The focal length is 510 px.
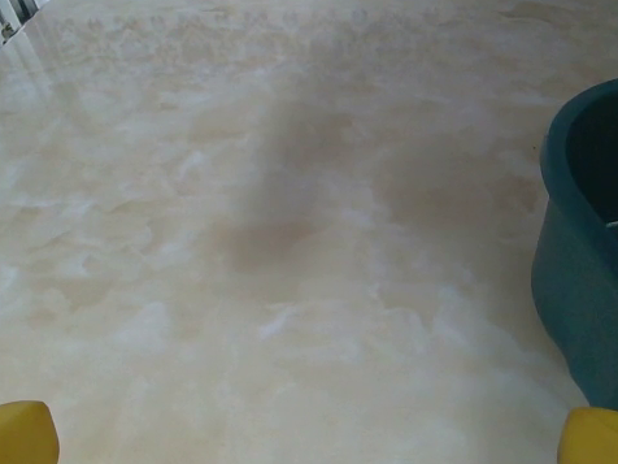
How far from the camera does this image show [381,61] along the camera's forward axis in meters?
0.307

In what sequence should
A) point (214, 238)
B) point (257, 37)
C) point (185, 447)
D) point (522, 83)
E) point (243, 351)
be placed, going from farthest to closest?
point (257, 37)
point (522, 83)
point (214, 238)
point (243, 351)
point (185, 447)

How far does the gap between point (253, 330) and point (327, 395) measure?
36 millimetres

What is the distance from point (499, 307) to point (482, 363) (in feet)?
0.081

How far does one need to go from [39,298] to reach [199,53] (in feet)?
0.639

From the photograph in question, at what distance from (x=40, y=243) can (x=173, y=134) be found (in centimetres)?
8.8

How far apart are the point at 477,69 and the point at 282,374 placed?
0.704ft

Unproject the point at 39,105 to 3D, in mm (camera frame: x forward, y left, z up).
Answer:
(300, 160, 75)

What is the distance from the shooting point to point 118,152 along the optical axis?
263mm

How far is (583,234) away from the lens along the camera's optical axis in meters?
0.127

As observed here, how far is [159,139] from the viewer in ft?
0.878

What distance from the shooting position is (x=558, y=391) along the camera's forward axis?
0.160 m

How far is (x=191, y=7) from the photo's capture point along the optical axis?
14.96 inches

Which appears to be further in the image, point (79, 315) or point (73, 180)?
point (73, 180)

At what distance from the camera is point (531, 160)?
0.779 feet

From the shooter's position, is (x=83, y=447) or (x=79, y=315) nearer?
(x=83, y=447)

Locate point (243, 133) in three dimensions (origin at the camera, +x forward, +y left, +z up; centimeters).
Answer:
(26.7, 3.4, 5.1)

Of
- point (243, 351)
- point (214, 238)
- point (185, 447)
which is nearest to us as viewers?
point (185, 447)

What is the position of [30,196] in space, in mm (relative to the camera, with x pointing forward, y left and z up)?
(243, 134, 17)

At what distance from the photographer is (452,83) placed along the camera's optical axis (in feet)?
0.939

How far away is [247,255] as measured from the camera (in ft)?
0.684

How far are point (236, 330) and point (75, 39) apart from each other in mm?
281

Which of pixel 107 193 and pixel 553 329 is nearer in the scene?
pixel 553 329
